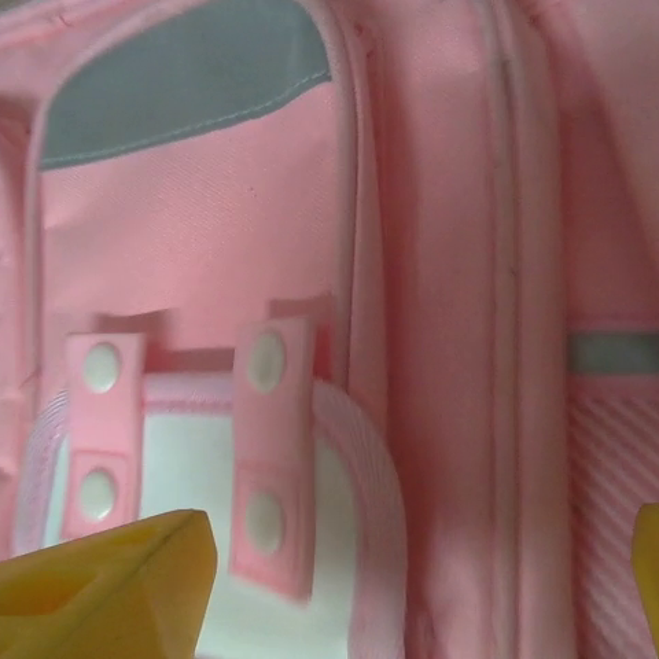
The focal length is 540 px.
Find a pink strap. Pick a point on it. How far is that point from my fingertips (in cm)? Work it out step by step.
Where the fingertips would meet: pixel (422, 535), depth ≈ 9.3 cm
Pink strap: pixel (275, 497), depth ≈ 11.4 cm
Ahead = object depth − fingertip depth = 11.4 − 9.3 = 2.1 cm
Right of the fingertips ≈ -3.0 cm
Down from the fingertips ≈ 0.0 cm
Total distance = √(ahead² + right² + down²) = √(2.1² + (-3.0)² + 0.0²) = 3.7 cm
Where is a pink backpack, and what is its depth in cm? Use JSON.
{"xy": [298, 246], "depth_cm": 12.5}
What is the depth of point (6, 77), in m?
0.183
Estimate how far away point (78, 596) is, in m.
0.064
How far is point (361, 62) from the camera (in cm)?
12.6
